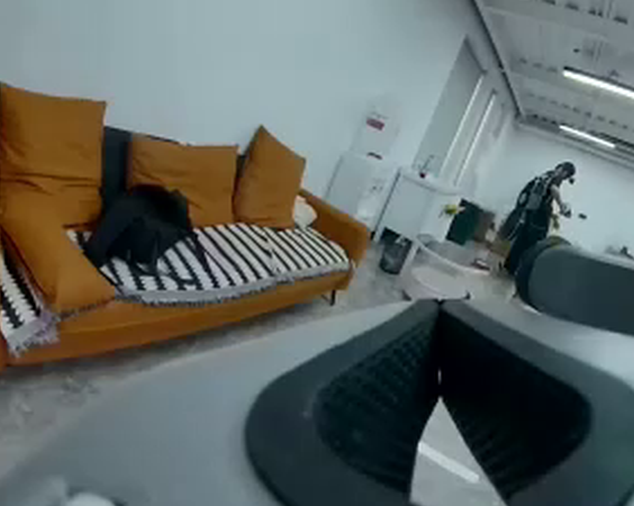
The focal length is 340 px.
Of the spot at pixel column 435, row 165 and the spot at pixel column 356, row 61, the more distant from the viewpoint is the spot at pixel column 435, row 165.
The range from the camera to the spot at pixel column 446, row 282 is 2.3m.
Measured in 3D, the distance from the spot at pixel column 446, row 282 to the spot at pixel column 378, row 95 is 1.5m.
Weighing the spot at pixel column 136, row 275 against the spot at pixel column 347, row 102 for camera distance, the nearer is the spot at pixel column 136, row 275.
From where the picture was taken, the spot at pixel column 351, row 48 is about 1.9m away.
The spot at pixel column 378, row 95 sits 2.4m from the camera.
